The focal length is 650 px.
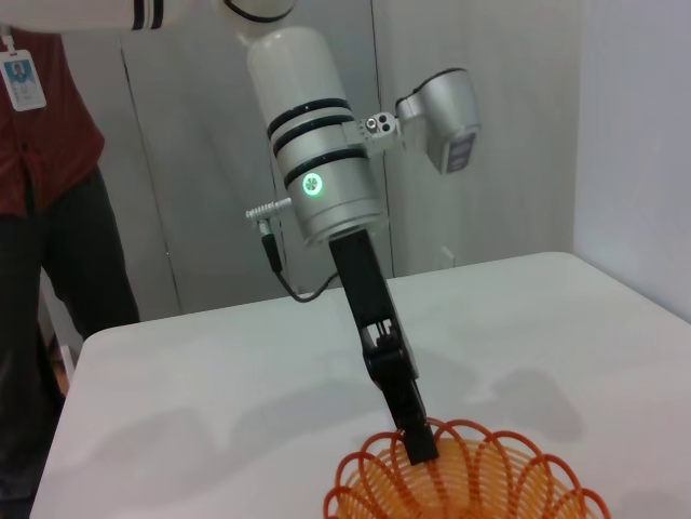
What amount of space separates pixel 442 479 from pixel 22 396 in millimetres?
919

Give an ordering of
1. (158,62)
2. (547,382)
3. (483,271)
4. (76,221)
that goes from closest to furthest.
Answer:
(547,382), (483,271), (76,221), (158,62)

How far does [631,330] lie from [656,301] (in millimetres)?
67

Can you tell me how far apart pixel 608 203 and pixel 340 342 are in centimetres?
33.7

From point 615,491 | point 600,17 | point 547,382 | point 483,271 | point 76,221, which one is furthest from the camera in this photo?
point 76,221

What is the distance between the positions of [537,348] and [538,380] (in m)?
0.055

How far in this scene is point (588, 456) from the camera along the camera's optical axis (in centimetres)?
48.2

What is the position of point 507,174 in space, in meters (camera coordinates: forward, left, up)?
(1.288, -0.305, 0.170)

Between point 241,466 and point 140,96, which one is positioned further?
point 140,96

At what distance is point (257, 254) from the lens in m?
1.780

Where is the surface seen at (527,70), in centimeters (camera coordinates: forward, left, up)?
(116.0, -30.8, 33.6)

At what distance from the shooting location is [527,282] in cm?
76.2

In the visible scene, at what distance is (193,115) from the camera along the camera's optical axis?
1.606 m

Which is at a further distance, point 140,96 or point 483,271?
point 140,96

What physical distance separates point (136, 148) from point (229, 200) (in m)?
0.257

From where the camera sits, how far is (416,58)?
154.9 centimetres

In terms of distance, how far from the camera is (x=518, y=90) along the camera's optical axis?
1.195 metres

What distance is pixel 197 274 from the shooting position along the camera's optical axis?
5.795 feet

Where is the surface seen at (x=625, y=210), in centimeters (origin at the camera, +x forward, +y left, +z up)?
(70.4, -29.2, 5.5)

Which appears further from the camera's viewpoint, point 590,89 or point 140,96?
point 140,96

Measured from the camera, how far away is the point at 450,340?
651mm

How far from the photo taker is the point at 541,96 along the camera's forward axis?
44.71 inches

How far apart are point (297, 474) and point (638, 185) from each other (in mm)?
452
